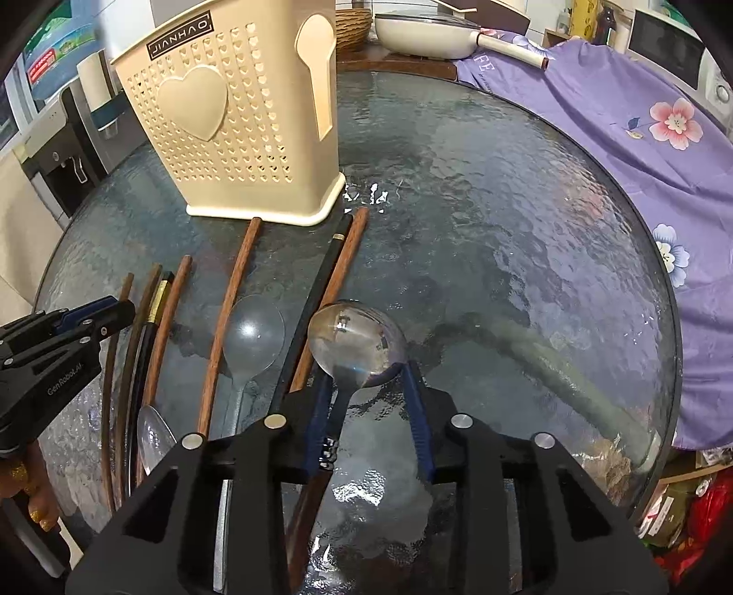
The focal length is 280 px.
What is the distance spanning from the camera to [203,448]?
6.2 centimetres

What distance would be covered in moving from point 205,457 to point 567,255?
233 mm

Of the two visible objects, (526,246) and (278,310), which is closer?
(278,310)

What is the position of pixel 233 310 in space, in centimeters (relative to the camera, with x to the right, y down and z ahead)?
(-7.5, 0.9, 14.9)

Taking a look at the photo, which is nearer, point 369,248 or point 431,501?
point 431,501

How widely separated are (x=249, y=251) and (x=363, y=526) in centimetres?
16.7

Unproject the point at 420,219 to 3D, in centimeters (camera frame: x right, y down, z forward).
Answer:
(3.7, -5.2, 18.5)

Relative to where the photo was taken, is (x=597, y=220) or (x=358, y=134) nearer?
(x=597, y=220)

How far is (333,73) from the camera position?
12.9 cm

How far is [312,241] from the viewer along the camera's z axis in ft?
0.58

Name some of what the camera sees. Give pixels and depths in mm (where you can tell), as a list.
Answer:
- large metal ladle-shaped spoon [355,338]: 116 mm
- smaller grey spoon [252,332]: 142 mm
- purple flowered cloth [619,119]

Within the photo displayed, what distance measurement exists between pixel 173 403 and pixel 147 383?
0.86 inches

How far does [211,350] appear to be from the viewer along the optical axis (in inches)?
5.43

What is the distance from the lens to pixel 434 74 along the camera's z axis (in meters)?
0.51

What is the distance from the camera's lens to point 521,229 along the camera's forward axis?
0.18 meters

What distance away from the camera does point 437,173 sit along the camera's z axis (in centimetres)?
21.5

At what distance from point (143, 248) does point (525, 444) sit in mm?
282

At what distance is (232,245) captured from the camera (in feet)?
0.59
